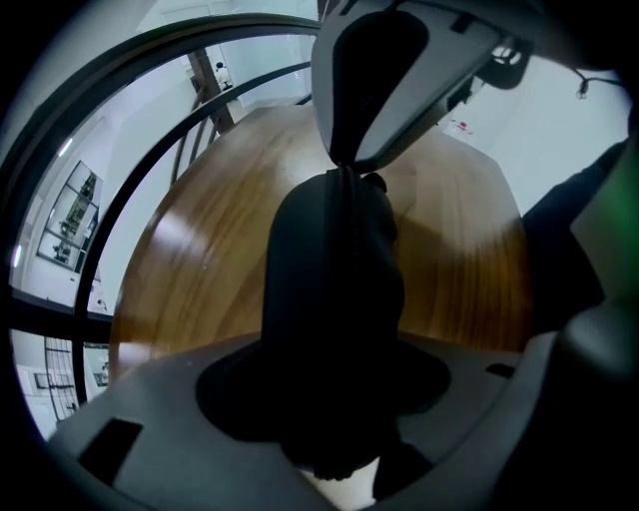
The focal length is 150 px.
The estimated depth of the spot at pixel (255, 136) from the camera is 225 millimetres.
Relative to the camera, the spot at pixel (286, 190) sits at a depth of 162 millimetres.
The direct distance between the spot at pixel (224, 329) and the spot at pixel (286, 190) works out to 156 millimetres.
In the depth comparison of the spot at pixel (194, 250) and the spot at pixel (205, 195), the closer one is the spot at pixel (194, 250).
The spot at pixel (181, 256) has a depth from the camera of 141 millimetres.
